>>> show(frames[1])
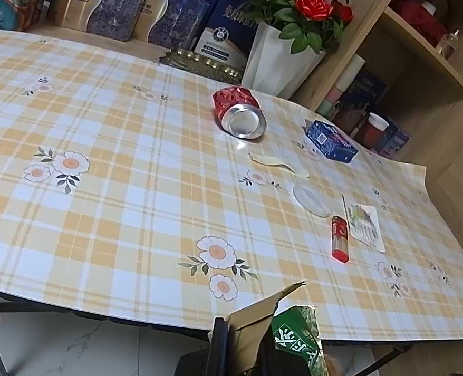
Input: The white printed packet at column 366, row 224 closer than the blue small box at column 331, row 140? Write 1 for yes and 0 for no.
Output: 1
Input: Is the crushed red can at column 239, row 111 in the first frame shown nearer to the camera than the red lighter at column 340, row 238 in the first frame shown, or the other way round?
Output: Out of the red lighter at column 340, row 238 in the first frame shown and the crushed red can at column 239, row 111 in the first frame shown, closest to the camera is the red lighter.
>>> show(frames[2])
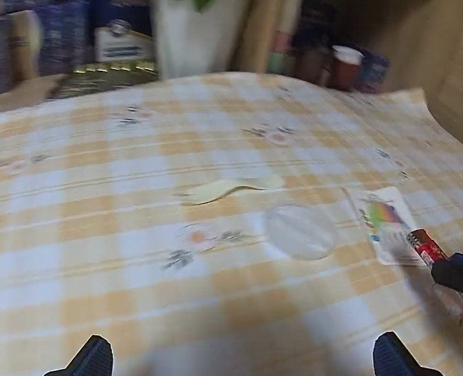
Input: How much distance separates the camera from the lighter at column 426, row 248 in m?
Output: The depth of the lighter at column 426, row 248 is 0.213 m.
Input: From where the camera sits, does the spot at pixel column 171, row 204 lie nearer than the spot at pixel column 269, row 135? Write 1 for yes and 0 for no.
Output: 1
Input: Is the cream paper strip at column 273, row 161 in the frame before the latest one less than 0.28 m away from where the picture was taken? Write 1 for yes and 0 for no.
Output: 0
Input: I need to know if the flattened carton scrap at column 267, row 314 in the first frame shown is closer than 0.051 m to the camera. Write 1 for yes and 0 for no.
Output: 0
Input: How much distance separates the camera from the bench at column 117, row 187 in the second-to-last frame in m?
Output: The camera sees the bench at column 117, row 187 in the second-to-last frame at a depth of 0.304 m.
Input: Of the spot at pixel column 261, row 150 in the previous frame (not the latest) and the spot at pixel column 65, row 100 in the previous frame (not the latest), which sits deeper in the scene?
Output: Ranking the spot at pixel column 261, row 150 in the previous frame (not the latest) and the spot at pixel column 65, row 100 in the previous frame (not the latest) by depth, the farther comes out as the spot at pixel column 261, row 150 in the previous frame (not the latest).
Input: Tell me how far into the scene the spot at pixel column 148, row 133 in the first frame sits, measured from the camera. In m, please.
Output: From the lens, the spot at pixel column 148, row 133 in the first frame is about 0.404 m away.
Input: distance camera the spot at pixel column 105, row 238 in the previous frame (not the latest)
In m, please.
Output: The spot at pixel column 105, row 238 in the previous frame (not the latest) lies at roughly 0.253 m from the camera.
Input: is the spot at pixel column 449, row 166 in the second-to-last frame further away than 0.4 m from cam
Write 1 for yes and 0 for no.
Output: 1
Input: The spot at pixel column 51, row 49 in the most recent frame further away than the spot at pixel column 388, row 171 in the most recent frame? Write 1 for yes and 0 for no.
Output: 1
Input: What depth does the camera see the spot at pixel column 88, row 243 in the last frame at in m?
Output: The z-distance from the camera to the spot at pixel column 88, row 243 in the last frame is 0.227 m.
